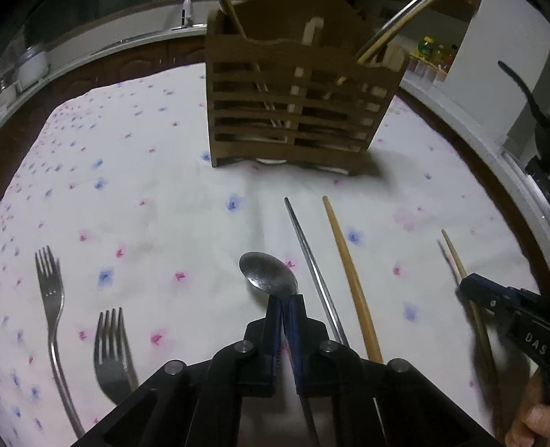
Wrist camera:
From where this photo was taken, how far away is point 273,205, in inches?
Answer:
7.5 in.
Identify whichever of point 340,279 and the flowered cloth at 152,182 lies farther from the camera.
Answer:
The flowered cloth at 152,182.
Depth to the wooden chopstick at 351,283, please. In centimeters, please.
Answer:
15.3 cm.
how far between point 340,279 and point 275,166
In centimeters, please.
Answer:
12.3 cm.
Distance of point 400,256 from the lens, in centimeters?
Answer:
17.3 cm.
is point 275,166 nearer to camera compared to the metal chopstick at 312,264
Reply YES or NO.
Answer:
NO.
